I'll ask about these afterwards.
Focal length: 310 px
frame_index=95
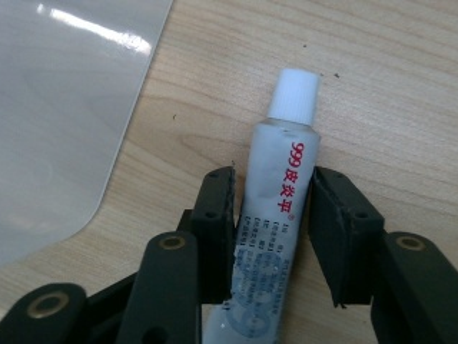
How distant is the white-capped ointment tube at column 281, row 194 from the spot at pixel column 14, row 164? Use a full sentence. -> From the spot at pixel column 14, row 164 to the white-capped ointment tube at column 281, row 194 it is 11.1 cm.
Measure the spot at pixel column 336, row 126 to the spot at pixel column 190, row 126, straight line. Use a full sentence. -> The actual distance between the spot at pixel column 336, row 126 and the spot at pixel column 190, row 126 is close to 5.4 cm.
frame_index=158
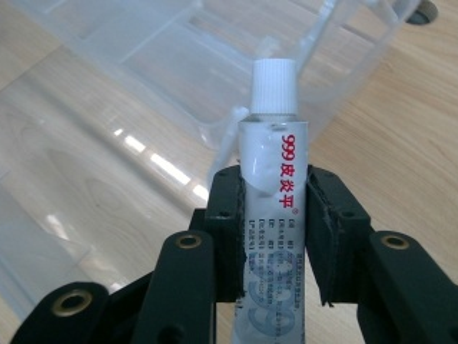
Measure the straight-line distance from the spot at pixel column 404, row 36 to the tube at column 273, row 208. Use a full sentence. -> distance from the spot at pixel column 404, row 36 to the tube at column 273, row 208 is roughly 35.3 cm
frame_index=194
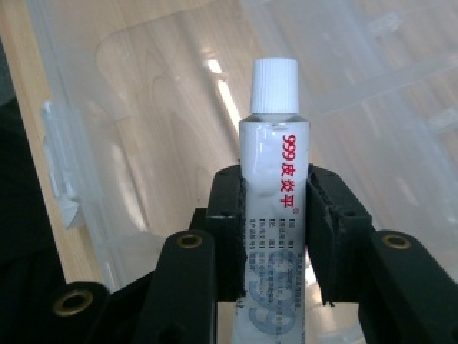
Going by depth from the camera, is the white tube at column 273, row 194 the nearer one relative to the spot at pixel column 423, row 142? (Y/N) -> Y
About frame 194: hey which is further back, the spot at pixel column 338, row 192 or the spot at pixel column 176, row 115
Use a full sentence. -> Measured from the camera, the farther of the spot at pixel column 338, row 192 and the spot at pixel column 176, row 115 is the spot at pixel column 176, row 115.
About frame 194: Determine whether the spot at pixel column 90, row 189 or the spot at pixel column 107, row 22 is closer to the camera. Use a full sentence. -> Of the spot at pixel column 107, row 22 and the spot at pixel column 90, row 189, the one nearer the lens is the spot at pixel column 90, row 189.
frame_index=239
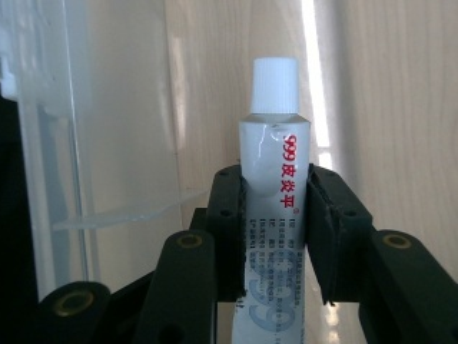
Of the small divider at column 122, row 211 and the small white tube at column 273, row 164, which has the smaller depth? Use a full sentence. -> Checking the small divider at column 122, row 211 against the small white tube at column 273, row 164, the one with less depth is the small white tube.
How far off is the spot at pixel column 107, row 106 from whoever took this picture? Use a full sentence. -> Seen from the camera, the spot at pixel column 107, row 106 lies at a depth of 17.2 cm.
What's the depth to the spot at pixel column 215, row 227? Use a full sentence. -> The z-distance from the camera to the spot at pixel column 215, row 227 is 7.7 cm.
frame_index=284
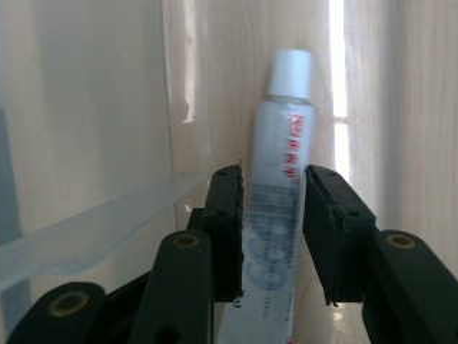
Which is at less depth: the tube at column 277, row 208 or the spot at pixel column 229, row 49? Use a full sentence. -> When the tube at column 277, row 208 and the spot at pixel column 229, row 49 are compared by distance to the camera, the closer is the tube at column 277, row 208.
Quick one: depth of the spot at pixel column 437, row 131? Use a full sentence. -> The spot at pixel column 437, row 131 lies at roughly 12.1 cm from the camera.
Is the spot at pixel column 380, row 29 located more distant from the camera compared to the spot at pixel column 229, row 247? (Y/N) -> Y
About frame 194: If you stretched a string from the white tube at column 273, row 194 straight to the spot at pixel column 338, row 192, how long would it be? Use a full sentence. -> Going straight from the white tube at column 273, row 194 to the spot at pixel column 338, row 192 covers 1.9 cm.
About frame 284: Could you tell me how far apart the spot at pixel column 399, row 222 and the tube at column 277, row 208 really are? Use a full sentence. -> In the real scene, the spot at pixel column 399, row 222 and the tube at column 277, row 208 are separated by 6.8 cm, point to point.
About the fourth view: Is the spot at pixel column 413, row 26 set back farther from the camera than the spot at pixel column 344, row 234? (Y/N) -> Y
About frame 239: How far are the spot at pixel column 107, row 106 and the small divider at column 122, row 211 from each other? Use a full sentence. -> The actual distance between the spot at pixel column 107, row 106 and the small divider at column 122, row 211 is close to 5.7 cm.
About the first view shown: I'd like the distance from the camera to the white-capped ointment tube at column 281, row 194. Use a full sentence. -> The distance between the lens and the white-capped ointment tube at column 281, row 194 is 8.4 cm.
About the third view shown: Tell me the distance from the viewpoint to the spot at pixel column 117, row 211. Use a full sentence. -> The distance between the lens and the spot at pixel column 117, row 211 is 26.8 cm.
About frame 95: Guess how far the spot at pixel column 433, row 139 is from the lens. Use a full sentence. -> Looking through the camera, the spot at pixel column 433, row 139 is about 10.7 cm away.
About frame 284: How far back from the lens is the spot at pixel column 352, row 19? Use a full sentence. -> The spot at pixel column 352, row 19 lies at roughly 12.0 cm from the camera.
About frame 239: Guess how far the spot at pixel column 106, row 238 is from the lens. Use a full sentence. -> Along the camera's viewing axis, the spot at pixel column 106, row 238 is 17.3 cm out.
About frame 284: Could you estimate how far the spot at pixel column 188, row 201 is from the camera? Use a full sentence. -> The photo places the spot at pixel column 188, row 201 at a depth of 12.3 cm.
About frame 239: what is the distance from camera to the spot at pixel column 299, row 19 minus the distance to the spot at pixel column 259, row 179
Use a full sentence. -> With the spot at pixel column 259, row 179 set to zero depth, the spot at pixel column 299, row 19 sits at 7.0 cm.
